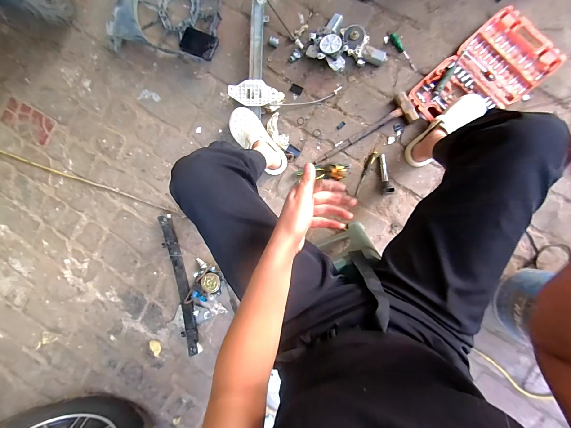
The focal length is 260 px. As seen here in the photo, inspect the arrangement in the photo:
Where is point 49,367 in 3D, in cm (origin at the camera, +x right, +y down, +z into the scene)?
(-102.3, 66.6, 110.9)

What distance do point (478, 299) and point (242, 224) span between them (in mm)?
414

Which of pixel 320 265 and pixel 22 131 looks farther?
pixel 22 131

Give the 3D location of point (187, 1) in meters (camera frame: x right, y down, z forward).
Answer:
(-0.352, -0.764, 0.919)

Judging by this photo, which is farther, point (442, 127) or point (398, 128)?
point (398, 128)

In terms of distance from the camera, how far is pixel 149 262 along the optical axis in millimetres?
1005

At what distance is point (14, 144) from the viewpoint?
1010mm

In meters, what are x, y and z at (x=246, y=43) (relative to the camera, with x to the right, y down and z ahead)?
(-0.141, -0.617, 0.927)

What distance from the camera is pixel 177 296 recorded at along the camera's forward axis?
979mm

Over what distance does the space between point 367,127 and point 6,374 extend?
181.8cm

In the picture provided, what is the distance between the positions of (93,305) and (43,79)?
0.913m

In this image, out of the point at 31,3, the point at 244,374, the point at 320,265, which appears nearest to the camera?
the point at 244,374

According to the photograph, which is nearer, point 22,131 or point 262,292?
point 262,292

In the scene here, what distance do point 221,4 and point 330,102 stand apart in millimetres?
527

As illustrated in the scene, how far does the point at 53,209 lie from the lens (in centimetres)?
103.1

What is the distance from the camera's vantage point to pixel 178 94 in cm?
94.8

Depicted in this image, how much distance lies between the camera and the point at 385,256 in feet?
1.684

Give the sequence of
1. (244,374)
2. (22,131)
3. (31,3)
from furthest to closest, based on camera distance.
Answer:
(22,131)
(31,3)
(244,374)

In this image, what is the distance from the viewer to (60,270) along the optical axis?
105.0 centimetres

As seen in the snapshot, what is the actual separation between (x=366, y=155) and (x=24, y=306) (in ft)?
5.045

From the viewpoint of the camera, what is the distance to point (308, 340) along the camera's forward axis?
1.381 feet

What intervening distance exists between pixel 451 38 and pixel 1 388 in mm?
2228

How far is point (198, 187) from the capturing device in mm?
443
